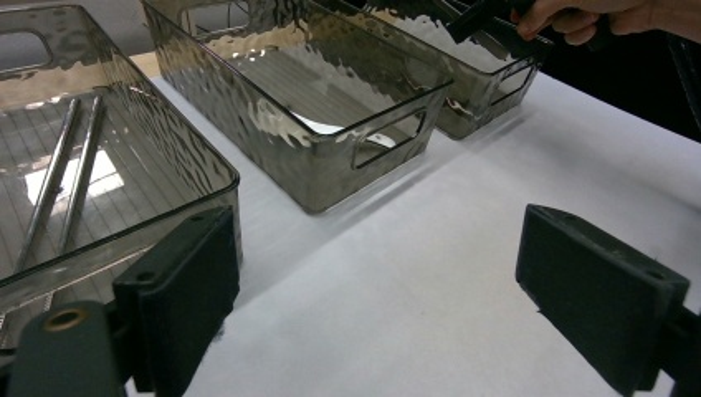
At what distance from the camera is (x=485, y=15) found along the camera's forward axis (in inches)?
13.85

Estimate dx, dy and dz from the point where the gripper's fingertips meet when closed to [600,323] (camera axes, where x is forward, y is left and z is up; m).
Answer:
(-0.041, -0.041, -0.018)

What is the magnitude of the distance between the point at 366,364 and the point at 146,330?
16.6cm

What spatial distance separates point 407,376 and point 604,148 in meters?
0.368

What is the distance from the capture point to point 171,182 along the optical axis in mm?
274

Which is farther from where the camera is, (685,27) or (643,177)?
(643,177)

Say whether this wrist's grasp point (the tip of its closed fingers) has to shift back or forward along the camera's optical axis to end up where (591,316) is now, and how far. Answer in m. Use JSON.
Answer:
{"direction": "back", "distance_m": 0.039}

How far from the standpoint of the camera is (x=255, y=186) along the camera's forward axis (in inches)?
11.38

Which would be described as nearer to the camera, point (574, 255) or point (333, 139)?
point (574, 255)

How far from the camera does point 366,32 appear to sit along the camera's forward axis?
1.141ft

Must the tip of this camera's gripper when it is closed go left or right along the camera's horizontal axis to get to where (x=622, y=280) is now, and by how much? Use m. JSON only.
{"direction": "right", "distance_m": 0.041}

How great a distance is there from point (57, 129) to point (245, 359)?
25.9 cm

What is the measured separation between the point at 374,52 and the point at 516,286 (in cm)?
24.7

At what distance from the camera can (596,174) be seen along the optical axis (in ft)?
1.215

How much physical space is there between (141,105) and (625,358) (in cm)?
31.4

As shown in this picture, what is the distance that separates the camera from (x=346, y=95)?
0.402 meters

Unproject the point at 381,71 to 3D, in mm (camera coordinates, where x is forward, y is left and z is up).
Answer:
(355, -30, 126)

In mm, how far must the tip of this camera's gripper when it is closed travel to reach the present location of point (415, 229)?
175

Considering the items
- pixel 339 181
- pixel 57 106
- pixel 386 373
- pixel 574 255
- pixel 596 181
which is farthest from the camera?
pixel 596 181

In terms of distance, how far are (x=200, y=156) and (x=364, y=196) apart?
0.133 meters

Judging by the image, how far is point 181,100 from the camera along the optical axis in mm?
354

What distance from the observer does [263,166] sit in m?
0.295

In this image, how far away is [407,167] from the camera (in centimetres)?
33.2

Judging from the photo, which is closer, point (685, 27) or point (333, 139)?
point (333, 139)

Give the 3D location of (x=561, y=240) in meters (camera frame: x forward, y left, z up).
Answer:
(0.082, -0.048, -0.010)

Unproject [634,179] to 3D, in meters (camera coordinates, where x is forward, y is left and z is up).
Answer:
(0.374, -0.298, 0.020)

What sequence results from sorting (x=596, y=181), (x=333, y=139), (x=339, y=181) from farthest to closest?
(x=596, y=181), (x=339, y=181), (x=333, y=139)
